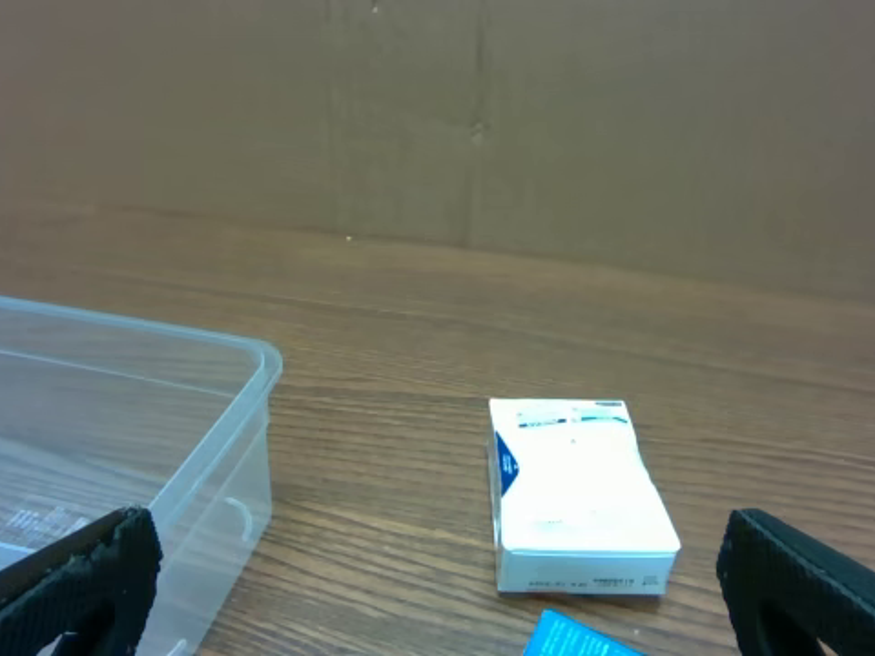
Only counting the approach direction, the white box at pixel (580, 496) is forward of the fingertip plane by 6.1 in.
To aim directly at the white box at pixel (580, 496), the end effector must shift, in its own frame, down.
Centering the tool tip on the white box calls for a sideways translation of 2.8 in right.
